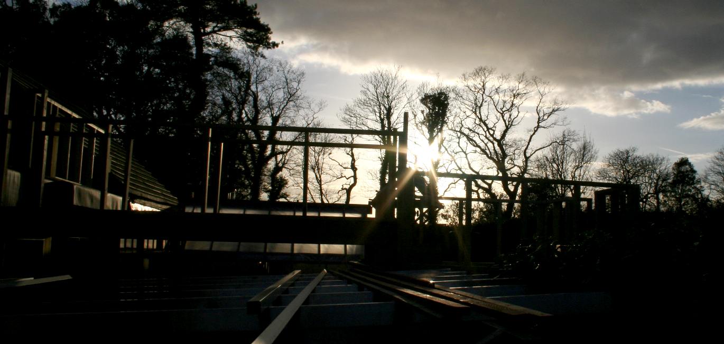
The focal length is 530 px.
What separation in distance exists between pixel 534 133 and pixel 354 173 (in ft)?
31.9

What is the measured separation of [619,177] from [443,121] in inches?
595

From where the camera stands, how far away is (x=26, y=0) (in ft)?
66.0

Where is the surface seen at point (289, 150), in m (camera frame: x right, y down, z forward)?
(-3.66, -1.10, 26.67)

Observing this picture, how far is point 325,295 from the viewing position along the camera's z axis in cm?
298

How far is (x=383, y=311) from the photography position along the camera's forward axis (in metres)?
2.30

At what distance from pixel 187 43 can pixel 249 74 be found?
11.6 feet

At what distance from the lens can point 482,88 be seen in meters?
27.6

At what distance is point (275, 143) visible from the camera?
18.1ft

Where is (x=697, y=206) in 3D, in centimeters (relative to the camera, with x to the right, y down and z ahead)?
(193, 20, 302)

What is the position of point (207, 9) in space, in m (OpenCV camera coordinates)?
(-6.12, -6.45, 20.84)

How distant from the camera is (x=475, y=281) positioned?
3771mm

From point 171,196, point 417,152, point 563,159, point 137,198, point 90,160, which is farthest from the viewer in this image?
point 563,159

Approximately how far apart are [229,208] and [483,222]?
5994 millimetres

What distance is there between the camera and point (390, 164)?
5.62m

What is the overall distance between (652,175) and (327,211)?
3077cm

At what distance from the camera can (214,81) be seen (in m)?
23.7

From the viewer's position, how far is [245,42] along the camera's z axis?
71.9ft

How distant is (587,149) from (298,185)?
1911 centimetres

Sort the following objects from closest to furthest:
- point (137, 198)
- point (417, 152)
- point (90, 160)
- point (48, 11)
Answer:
point (90, 160) → point (137, 198) → point (48, 11) → point (417, 152)

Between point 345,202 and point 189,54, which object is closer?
point 189,54

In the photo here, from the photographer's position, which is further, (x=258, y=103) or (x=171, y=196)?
(x=258, y=103)

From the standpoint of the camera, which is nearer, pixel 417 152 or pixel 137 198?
pixel 137 198
